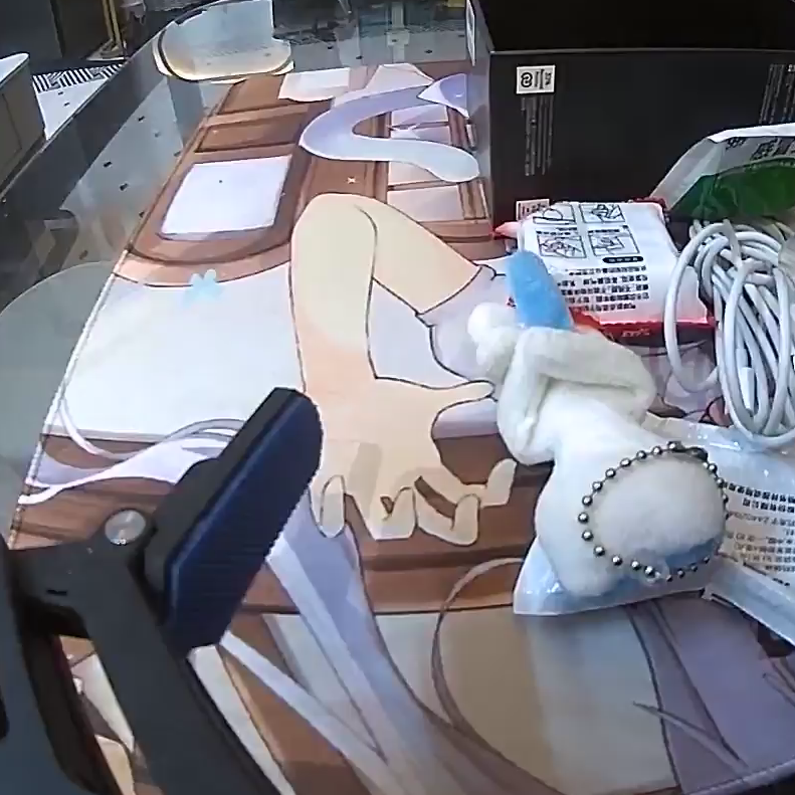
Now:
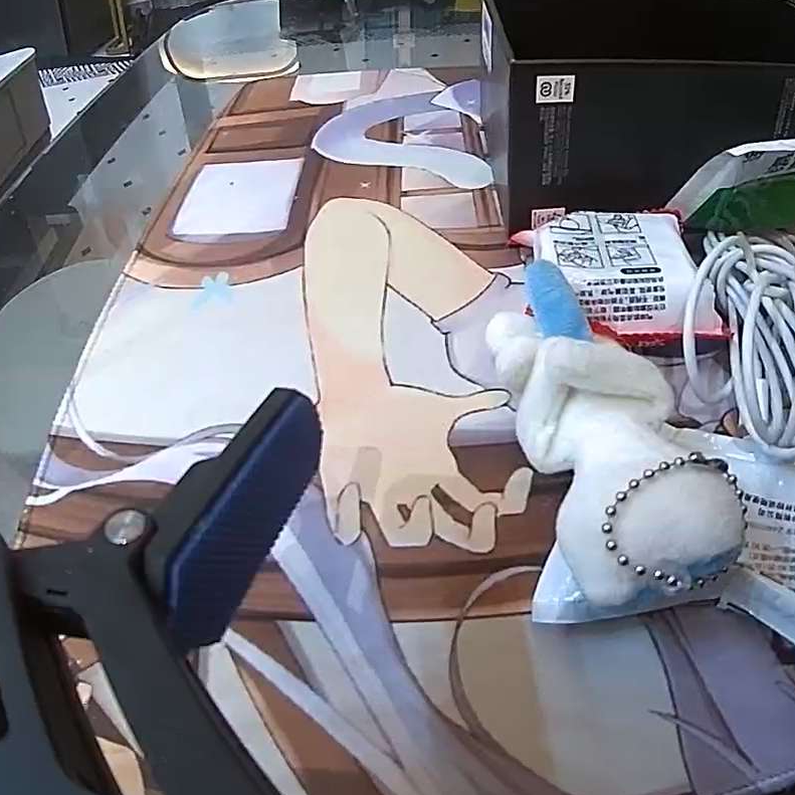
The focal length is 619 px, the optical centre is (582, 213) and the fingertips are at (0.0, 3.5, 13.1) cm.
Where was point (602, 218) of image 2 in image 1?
[586, 208]
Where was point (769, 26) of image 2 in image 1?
[752, 13]
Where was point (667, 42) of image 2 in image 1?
[653, 32]
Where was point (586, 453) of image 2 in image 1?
[566, 444]
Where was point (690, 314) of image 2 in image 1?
[672, 302]
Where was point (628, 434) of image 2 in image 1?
[608, 424]
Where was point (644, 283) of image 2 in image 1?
[627, 272]
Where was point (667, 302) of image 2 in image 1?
[651, 290]
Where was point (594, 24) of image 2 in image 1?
[576, 15]
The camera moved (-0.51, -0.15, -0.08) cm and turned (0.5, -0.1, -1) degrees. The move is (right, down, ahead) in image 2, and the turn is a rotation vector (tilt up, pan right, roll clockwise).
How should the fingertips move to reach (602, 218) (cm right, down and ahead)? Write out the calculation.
Same point in image 1: (586, 208)
Lens distortion: small
With the camera's turn undone = (586, 208) rotated by (-0.5, 0.1, 1) degrees = (587, 213)
Disparity in x = 587 - 602 = -15 px
Pixels from centre = 587 - 582 = 5 px
Depth = (focal length × move right - pixels from centre × move ahead) / disparity = (619 × (-0.51) - 5 × (-0.08)) / (-15) = (-315.69 - (-0.4)) / (-15) = -315.29 / (-15) = 21.0 cm
Right of the camera = (x - centre x) × depth / focal length = (602 - 582) × 21.0 / 619 = 0.7 cm
Down from the camera = (y - centre y) × depth / focal length = (218 - 213) × 21.0 / 619 = 0.2 cm
Offset = (right, down, depth) - fingertips = (0.7, 0.2, 21.0) - (0.0, 3.5, 13.1) = (0.7, -3.3, 7.9) cm
Would closing now pinch that exact spot? no
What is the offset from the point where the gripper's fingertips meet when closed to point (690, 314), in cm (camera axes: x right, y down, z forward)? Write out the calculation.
Same point in image 1: (672, 302)
Lens distortion: too large to triangulate
Depth ≈ 15.5 cm
Right of the camera = (x - centre x) × depth / focal length = (690 - 582) × 15.5 / 619 = 2.7 cm
Down from the camera = (y - centre y) × depth / focal length = (314 - 213) × 15.5 / 619 = 2.5 cm
Offset = (right, down, depth) - fingertips = (2.7, 2.5, 15.5) - (0.0, 3.5, 13.1) = (2.7, -1.0, 2.4) cm
Would closing now pinch that exact spot? no
